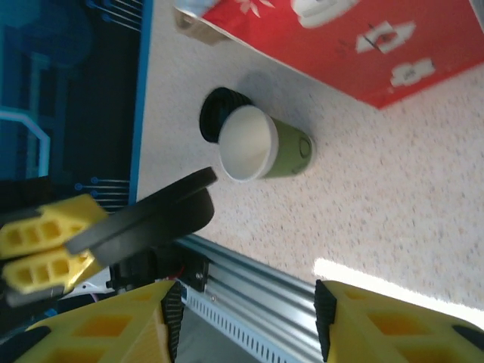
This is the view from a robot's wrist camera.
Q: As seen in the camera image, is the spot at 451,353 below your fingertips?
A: Yes.
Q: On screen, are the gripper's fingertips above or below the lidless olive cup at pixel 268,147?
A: In the image, the gripper's fingertips are below the lidless olive cup at pixel 268,147.
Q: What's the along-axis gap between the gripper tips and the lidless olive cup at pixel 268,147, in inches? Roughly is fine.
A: Estimated 9 in.
